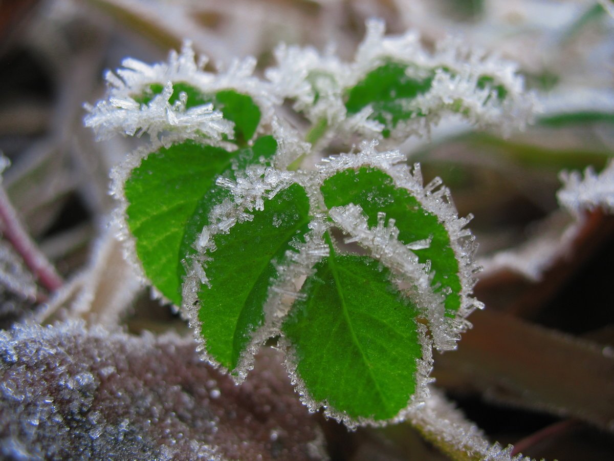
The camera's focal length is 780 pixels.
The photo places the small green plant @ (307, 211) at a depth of 5.1 cm.
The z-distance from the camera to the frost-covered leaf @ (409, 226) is 5.0 cm.
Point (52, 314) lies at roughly 6.8 cm from the camera.
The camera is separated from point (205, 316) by 5.1 cm.
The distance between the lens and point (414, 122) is 6.0 cm.
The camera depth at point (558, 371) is 6.8 cm.
